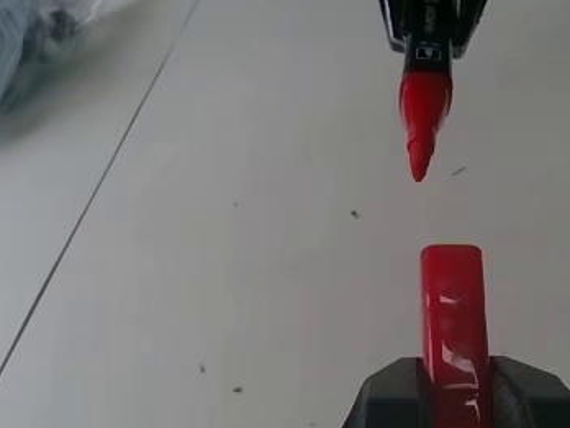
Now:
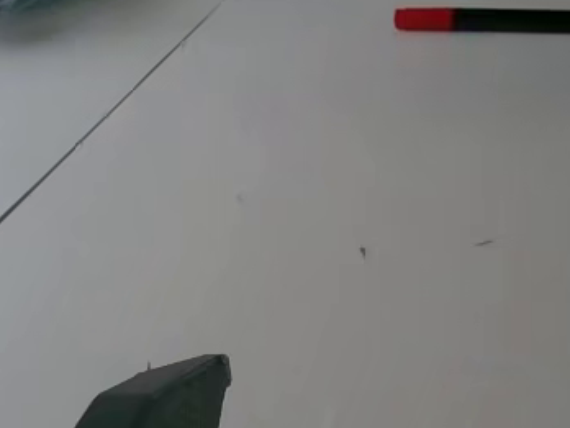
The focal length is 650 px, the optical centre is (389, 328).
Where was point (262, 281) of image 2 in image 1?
[273, 268]
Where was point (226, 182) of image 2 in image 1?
[220, 197]
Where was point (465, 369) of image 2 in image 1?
hidden
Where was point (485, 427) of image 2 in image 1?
[495, 328]
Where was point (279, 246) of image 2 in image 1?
[280, 235]
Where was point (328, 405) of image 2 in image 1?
[356, 352]
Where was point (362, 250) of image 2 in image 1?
[352, 213]
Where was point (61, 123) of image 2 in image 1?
[67, 195]
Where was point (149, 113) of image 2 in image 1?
[139, 161]
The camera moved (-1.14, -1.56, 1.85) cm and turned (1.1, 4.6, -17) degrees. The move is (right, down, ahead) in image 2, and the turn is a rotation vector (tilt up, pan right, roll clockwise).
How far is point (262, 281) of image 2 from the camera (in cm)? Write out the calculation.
Match in image 1: (273, 268)
Lens distortion: small
Corrected for the turn = (273, 268) rotated by (-1.1, -4.6, 17) degrees = (241, 240)
Parallax in y = 240 − 281 = -41 px
Pixels from centre = 240 − 328 = -88 px
Depth = (focal length × move down − pixels from centre × move ahead) / parallax = (650 × (-1.56) − (-88) × 1.85) / (-41) = (-1014 − (-162.8)) / (-41) = -851.2 / (-41) = 20.8 cm
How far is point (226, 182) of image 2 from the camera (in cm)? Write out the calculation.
Match in image 1: (220, 197)
Lens distortion: small
Corrected for the turn = (220, 197) rotated by (-1.1, -4.6, 17) degrees = (210, 155)
Parallax in y = 155 − 182 = -27 px
Pixels from centre = 155 − 328 = -173 px
Depth = (focal length × move down − pixels from centre × move ahead) / parallax = (650 × (-1.56) − (-173) × 1.85) / (-27) = (-1014 − (-320.05)) / (-27) = -693.95 / (-27) = 25.7 cm
